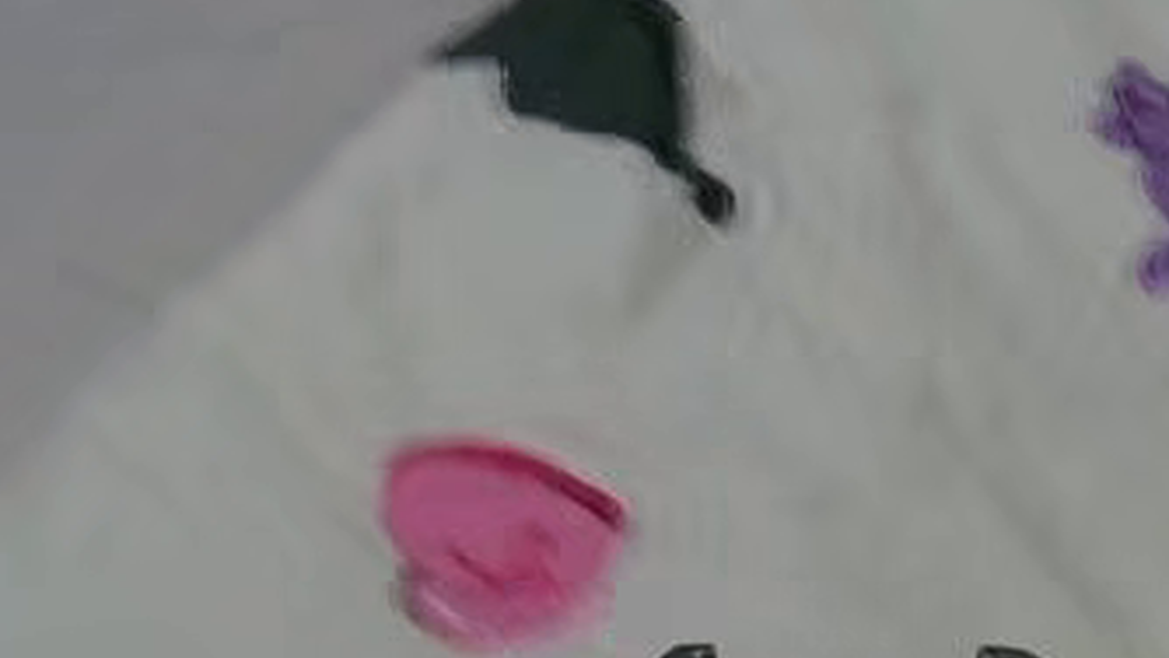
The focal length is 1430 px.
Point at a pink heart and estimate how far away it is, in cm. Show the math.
Position in the image: (502, 537)
Opposite edges: (393, 544), (621, 544)
Size in the image = 621 - 393 = 228 px
Physical size ~ 5.8 cm
Distance from the camera = focal length * physical size / size in the image = 1430 * 5.8 / 228 = 36.4 cm
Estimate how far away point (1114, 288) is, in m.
0.446
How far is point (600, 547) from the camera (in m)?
0.371
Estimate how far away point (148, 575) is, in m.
0.352
